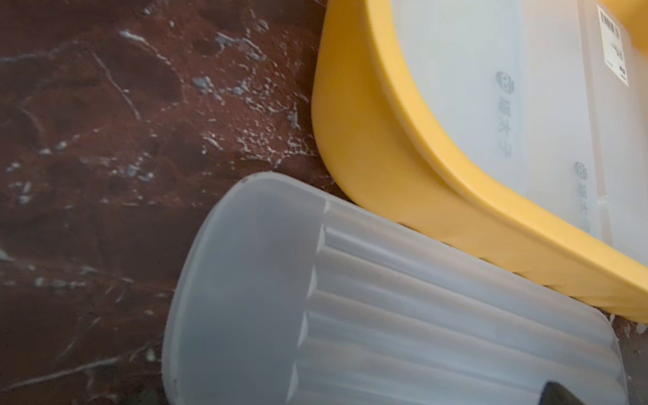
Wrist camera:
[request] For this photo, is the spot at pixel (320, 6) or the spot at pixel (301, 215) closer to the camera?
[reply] The spot at pixel (301, 215), it seems.
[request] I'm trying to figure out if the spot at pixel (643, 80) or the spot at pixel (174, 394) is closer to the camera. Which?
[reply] The spot at pixel (174, 394), it seems.
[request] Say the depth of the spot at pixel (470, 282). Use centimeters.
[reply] It's about 16.5 centimetres away.
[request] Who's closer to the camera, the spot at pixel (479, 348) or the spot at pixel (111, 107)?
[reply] The spot at pixel (111, 107), it seems.
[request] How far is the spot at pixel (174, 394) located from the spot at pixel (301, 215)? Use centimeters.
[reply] I get 6.0 centimetres.
